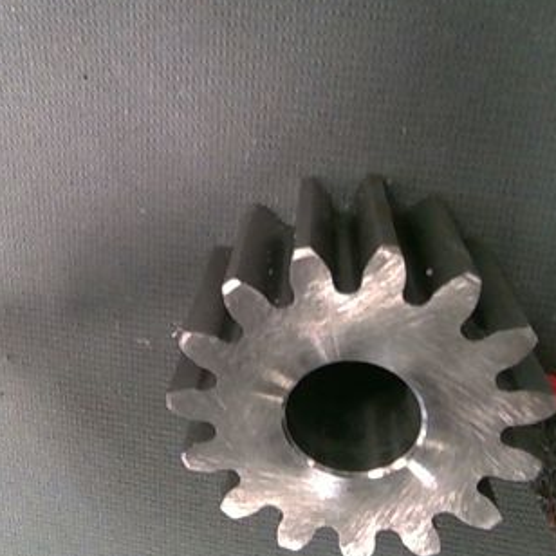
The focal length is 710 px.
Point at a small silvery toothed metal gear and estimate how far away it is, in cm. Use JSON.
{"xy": [356, 356], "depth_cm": 7.6}
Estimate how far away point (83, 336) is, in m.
0.11
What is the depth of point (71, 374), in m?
0.11
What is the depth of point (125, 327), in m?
0.10
